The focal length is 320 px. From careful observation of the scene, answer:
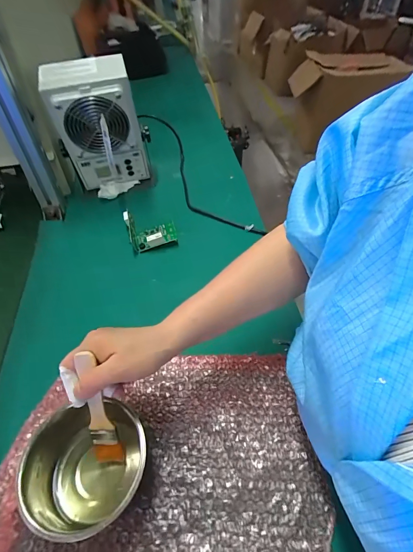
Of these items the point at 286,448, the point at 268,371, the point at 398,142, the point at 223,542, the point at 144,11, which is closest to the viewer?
the point at 398,142

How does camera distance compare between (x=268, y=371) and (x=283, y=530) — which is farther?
(x=268, y=371)

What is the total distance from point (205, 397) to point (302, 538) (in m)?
0.17

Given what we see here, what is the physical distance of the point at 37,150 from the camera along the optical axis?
594 millimetres

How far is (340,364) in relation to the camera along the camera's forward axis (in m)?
0.22

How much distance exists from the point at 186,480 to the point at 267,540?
0.10 metres

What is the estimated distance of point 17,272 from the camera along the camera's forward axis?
59.7 cm

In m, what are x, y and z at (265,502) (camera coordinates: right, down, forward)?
(0.064, 0.245, 0.340)

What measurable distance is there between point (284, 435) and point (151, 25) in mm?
1969

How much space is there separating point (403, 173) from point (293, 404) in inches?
11.92

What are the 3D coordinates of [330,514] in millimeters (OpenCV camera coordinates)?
(129, 249, 330)

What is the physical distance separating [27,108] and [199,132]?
75.9 cm

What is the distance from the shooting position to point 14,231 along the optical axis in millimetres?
676

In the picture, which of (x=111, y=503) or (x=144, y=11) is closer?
(x=111, y=503)

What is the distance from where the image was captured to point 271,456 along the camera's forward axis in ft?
1.21

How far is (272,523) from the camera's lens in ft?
1.08

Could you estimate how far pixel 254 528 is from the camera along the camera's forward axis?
326 mm

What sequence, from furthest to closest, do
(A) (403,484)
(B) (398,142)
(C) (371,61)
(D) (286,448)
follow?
(C) (371,61), (D) (286,448), (B) (398,142), (A) (403,484)

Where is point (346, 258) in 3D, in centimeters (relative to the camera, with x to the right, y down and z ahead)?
(11.4, -1.4, 25.6)

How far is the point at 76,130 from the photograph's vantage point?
59.8 cm

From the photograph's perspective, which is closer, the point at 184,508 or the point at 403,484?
the point at 403,484

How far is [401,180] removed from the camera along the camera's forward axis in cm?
21.7

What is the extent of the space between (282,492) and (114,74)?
2.199ft
